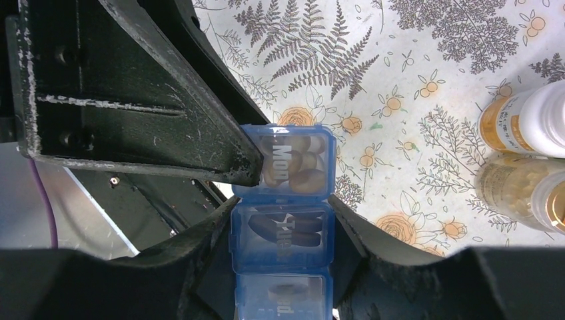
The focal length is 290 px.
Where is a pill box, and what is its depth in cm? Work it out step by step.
Location: (297, 148)
Edge pixels: (283, 201), (284, 126)
Size in the image = √((284 − 283)² + (201 − 126)²) = 75 px
Actual size ≈ 2.9 cm
Distance = focal length × actual size ÷ size in the image = 290 × 2.9 ÷ 75 = 11.2 cm
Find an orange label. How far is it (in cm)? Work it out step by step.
Location: (514, 120)
Edge pixels: (512, 117), (526, 149)
Size in the image = √((526 − 512)² + (149 − 117)²) = 35 px
Actual size ≈ 2.4 cm
Distance = focal length × actual size ÷ size in the image = 290 × 2.4 ÷ 35 = 19.9 cm
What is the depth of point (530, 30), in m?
0.247
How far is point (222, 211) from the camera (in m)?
0.115
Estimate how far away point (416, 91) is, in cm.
27.2
